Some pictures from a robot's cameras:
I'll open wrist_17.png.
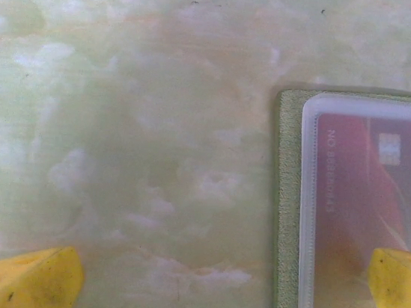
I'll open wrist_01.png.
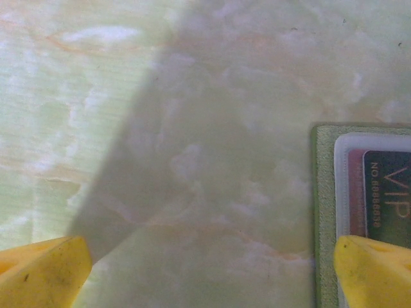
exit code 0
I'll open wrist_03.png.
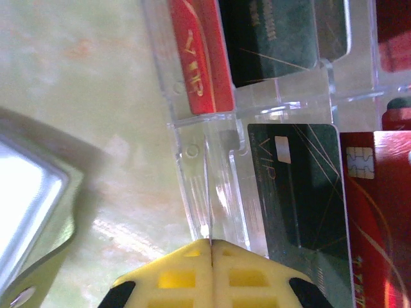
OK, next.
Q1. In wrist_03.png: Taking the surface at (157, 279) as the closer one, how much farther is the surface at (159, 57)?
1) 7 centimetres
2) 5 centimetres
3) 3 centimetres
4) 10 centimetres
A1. 1)

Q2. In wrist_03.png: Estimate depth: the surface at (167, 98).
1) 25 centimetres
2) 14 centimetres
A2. 2)

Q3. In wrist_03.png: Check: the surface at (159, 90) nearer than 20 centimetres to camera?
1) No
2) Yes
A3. 2)

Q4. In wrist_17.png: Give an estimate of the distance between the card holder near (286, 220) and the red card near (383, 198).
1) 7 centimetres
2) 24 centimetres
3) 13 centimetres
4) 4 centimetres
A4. 4)

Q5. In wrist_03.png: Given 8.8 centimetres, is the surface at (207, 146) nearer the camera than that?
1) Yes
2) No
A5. 2)

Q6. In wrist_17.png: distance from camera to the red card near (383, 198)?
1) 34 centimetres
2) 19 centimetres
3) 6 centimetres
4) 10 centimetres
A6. 4)

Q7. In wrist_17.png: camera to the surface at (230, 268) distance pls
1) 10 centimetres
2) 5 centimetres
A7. 1)

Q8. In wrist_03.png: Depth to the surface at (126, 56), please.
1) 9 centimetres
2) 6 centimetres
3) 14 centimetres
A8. 3)

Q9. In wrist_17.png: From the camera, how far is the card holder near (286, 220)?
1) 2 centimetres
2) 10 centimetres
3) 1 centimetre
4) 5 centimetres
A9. 2)

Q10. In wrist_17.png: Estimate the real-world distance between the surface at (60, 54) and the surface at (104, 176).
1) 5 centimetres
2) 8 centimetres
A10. 1)

